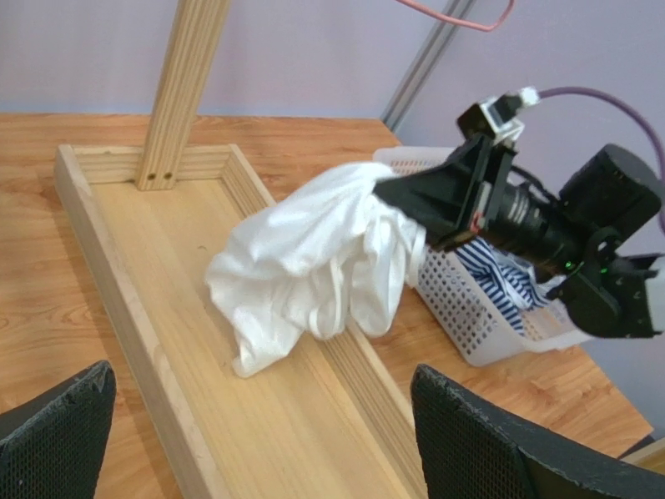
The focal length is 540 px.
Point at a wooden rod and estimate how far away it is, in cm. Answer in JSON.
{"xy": [162, 163], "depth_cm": 65.6}
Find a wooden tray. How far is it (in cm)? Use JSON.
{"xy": [288, 441], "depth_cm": 52.9}
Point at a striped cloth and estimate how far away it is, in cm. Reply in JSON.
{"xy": [503, 274], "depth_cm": 73.7}
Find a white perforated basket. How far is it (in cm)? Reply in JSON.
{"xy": [485, 336], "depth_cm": 64.5}
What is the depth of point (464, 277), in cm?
64.3
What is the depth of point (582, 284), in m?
0.462
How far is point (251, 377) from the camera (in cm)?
56.1
